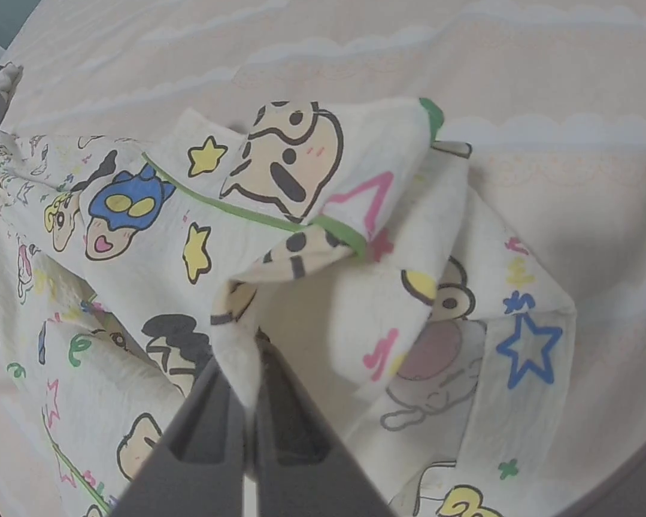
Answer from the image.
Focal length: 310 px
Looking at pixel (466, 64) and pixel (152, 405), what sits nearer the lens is pixel (152, 405).
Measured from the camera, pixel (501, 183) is 0.13 meters away.
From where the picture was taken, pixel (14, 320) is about 0.16 meters away.
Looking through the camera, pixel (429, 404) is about 0.12 meters away.
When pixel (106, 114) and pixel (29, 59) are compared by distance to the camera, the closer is pixel (106, 114).
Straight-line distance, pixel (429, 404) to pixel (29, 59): 0.90 meters.
